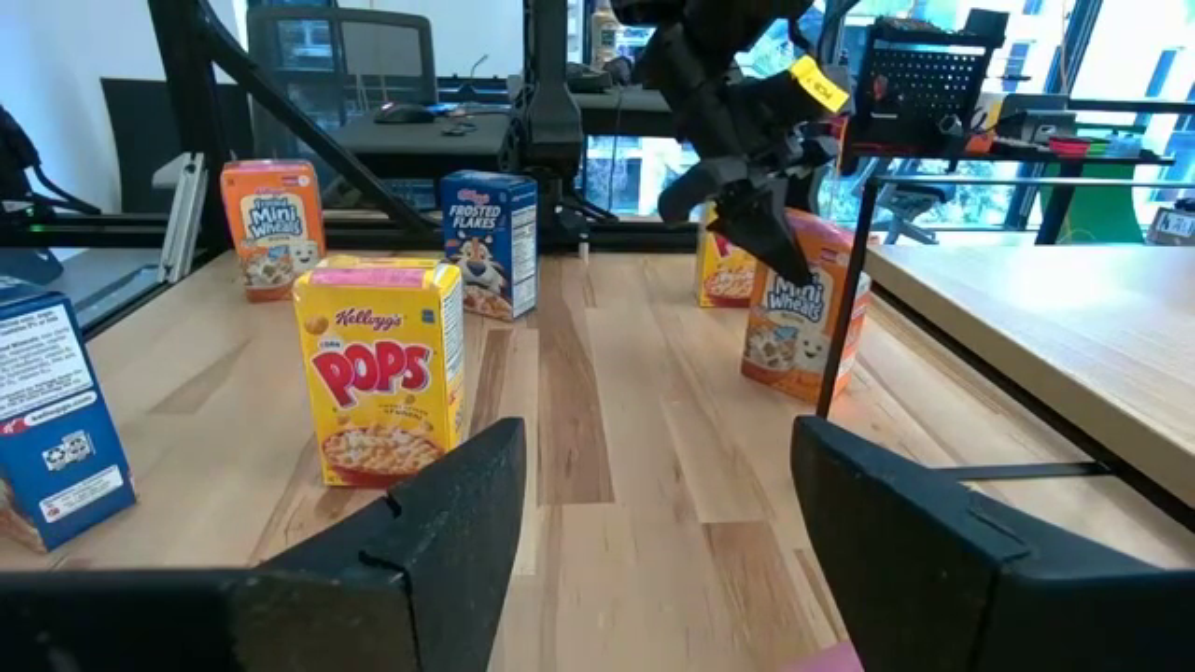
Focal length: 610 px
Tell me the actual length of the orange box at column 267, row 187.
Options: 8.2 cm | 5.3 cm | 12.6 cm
12.6 cm
